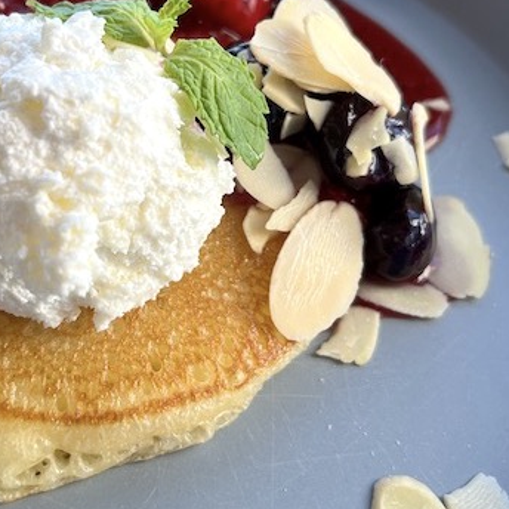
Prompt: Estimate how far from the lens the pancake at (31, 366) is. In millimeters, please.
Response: About 232 mm

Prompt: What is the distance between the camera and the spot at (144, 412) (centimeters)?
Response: About 22.8 cm

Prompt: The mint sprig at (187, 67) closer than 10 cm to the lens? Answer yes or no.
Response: No

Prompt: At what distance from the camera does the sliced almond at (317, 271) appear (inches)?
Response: About 9.5 in

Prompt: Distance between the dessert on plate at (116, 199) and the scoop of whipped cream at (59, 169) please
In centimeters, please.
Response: About 1.0 cm

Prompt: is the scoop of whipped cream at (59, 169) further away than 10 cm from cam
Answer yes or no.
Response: Yes

